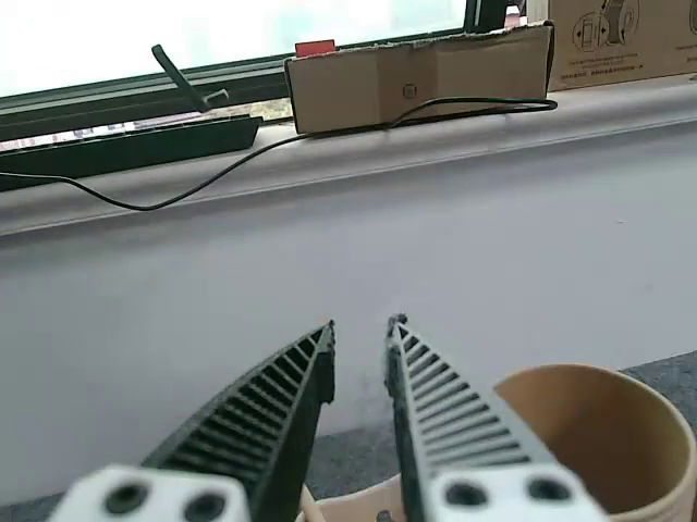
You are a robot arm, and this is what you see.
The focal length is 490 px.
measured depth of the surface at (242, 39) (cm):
62.4
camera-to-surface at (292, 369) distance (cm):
11.4
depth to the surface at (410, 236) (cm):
40.9
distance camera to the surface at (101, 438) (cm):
43.0
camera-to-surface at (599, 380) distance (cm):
20.4
